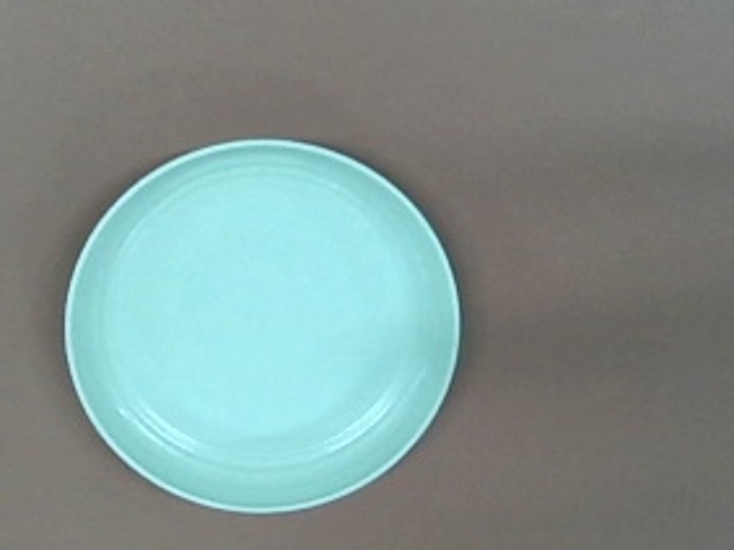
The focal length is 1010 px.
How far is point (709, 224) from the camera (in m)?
0.53
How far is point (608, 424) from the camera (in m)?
0.56
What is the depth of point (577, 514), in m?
0.58
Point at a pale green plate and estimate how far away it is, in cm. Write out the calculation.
Position in the image: (260, 299)
Edge pixels: (66, 326), (457, 326)
Apparent span = 457 - 66 = 391 px
Actual span ≈ 19.8 cm
Depth = focal length × actual span / apparent span = 1010 × 19.8 / 391 = 51.1 cm
